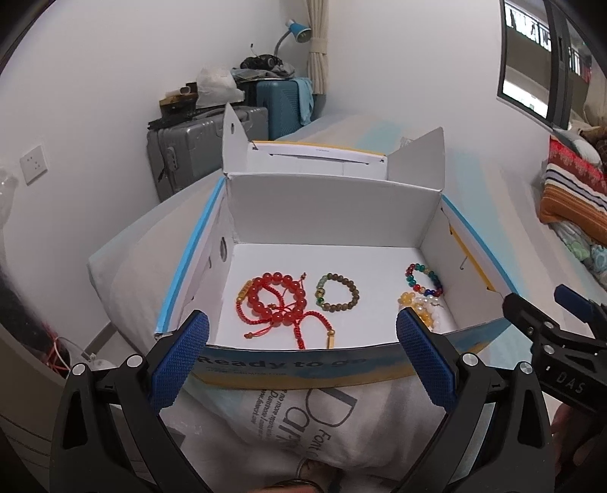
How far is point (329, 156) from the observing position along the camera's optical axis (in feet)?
1.695

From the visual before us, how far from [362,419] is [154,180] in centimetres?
95.0

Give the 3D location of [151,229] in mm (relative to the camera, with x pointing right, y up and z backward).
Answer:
(-276, 36, -367)

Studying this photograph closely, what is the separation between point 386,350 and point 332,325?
0.132m

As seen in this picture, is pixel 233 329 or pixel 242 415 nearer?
pixel 242 415

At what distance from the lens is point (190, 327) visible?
3.47 inches

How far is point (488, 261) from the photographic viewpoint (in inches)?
8.55

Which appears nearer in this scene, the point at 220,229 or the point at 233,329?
the point at 233,329

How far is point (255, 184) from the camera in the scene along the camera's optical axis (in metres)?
0.300

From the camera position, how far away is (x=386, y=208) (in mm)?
336

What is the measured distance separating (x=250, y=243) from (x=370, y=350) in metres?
0.273

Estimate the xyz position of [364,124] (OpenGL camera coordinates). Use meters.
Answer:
(0.320, 0.629, -1.031)

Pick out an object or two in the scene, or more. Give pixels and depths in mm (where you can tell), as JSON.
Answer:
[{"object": "multicoloured bead bracelet", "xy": [423, 280]}, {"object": "brown-green bead bracelet", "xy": [337, 293]}, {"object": "open cardboard box", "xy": [330, 212], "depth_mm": 337}, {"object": "blue desk lamp", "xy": [299, 32]}]

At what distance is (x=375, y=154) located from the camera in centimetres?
52.8

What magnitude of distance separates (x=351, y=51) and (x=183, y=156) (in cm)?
105.6

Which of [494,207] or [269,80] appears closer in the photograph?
[494,207]

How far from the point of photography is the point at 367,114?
1.115m

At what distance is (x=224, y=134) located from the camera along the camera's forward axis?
0.933ft
